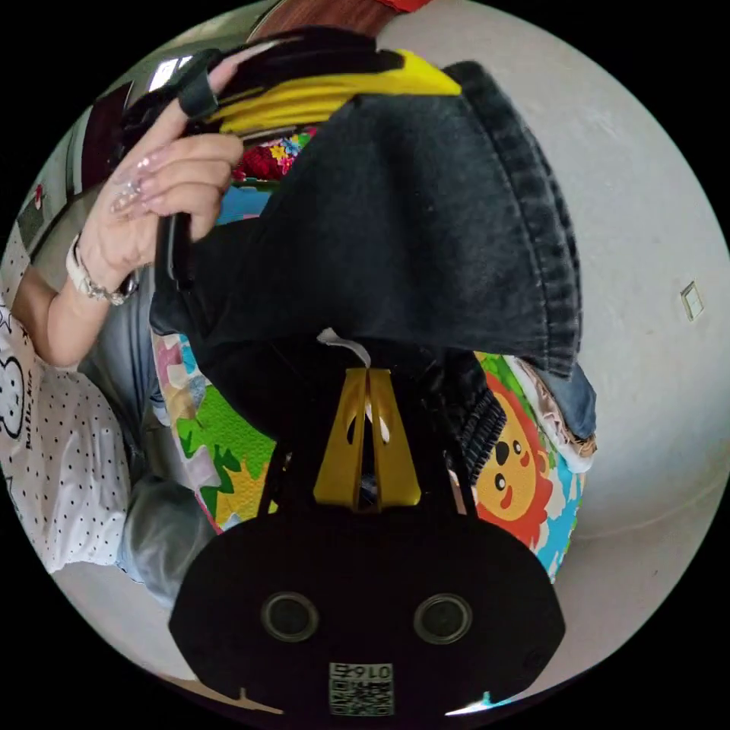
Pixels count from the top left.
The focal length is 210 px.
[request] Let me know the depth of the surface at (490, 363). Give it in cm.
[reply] Close to 44.0 centimeters.
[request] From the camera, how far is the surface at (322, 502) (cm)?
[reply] About 5.6 centimeters.
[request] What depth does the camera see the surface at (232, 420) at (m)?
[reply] The depth is 0.196 meters.
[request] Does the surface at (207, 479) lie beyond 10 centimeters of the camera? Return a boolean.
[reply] true
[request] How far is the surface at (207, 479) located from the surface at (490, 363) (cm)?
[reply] 53.6 centimeters or so.
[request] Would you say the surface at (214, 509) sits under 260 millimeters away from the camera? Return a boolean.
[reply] true
